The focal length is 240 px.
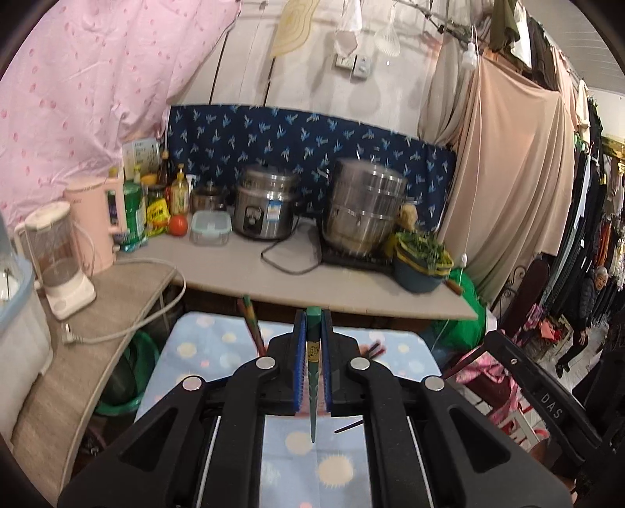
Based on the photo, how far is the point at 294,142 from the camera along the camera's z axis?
3.262 feet

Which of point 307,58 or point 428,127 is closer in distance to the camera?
point 307,58

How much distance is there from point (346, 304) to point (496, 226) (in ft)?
3.35

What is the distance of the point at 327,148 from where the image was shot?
3.328ft

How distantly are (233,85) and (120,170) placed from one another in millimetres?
669

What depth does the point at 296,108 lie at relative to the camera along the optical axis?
1.02 meters

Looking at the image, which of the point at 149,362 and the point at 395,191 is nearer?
the point at 149,362

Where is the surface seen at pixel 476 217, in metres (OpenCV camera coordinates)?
(0.843, -0.186, 1.023)

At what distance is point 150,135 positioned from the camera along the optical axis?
2.809 ft

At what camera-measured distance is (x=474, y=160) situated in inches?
35.18

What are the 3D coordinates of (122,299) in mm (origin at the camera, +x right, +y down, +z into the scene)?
(-450, 110, 429)

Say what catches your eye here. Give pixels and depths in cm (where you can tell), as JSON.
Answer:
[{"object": "thin dark stick", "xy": [350, 426]}, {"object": "steel rice cooker", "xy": [266, 209], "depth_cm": 83.3}, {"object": "tall stacked steel steamer pot", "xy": [365, 207], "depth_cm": 76.7}, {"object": "slim green chopstick", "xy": [313, 375]}, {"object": "pale grey table", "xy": [250, 273], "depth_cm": 71.0}]

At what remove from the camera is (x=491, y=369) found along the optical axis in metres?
0.81

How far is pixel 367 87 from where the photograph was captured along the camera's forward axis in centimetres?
97.9

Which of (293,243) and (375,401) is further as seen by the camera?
(293,243)

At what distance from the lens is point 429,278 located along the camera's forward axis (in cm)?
75.6

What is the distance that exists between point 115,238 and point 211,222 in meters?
0.36

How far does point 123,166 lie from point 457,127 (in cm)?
157.2
